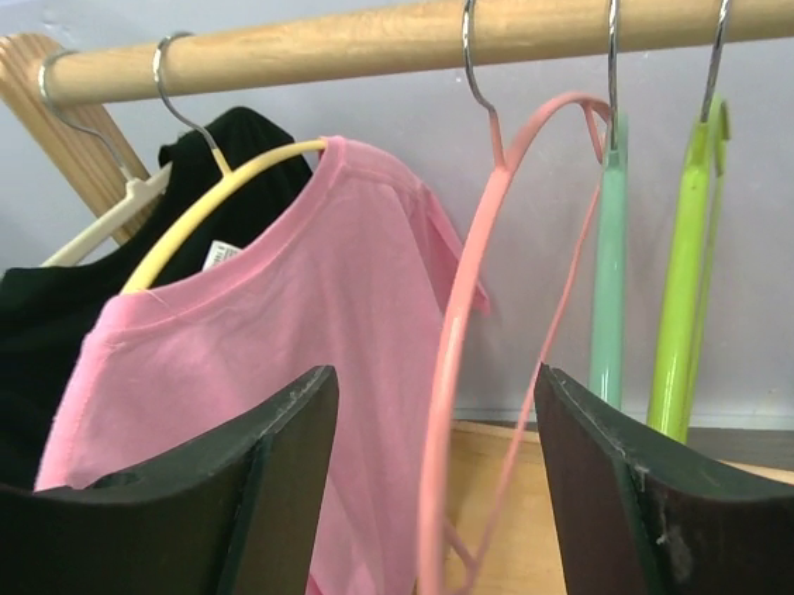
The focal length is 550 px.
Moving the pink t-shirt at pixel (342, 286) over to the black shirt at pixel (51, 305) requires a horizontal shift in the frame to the left.
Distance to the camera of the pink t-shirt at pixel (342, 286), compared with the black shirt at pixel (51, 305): farther.
